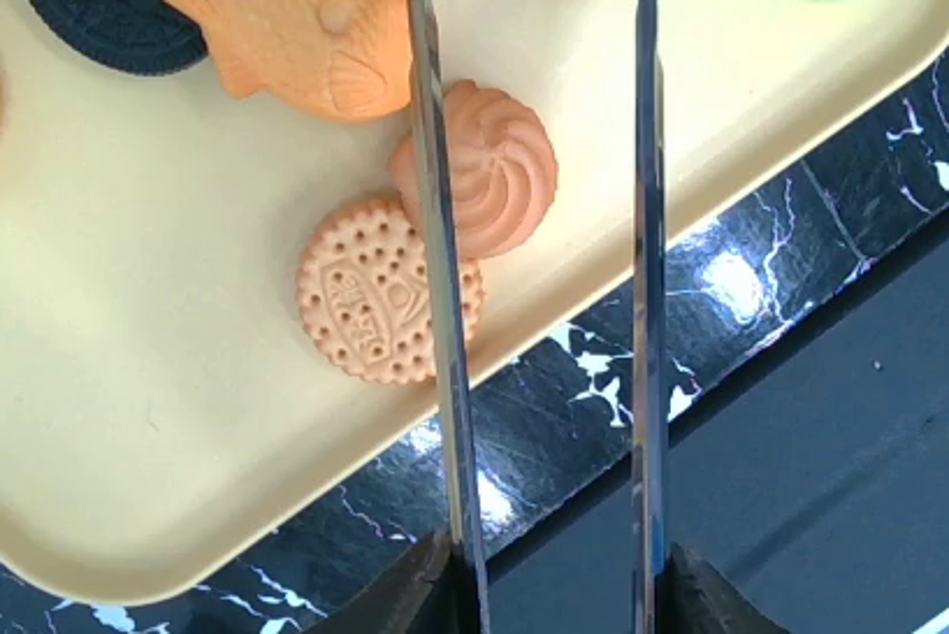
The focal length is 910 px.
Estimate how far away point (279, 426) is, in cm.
25.3
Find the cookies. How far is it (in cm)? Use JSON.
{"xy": [284, 26], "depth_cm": 19.3}
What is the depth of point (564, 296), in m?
0.247
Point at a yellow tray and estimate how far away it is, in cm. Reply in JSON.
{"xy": [133, 456], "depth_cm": 25.0}
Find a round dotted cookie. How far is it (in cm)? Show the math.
Position in the image: (384, 289)
Opposite edges: (358, 204), (369, 380)
Span in pixels = sqrt((369 - 358)^2 + (380 - 204)^2) = 176 px
True span: about 4.6 cm
Distance from the camera = focal length * true span / span in pixels = 910 * 4.6 / 176 = 23.8 cm
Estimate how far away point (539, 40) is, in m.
0.223
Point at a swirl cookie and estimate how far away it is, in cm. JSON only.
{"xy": [481, 166], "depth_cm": 21.4}
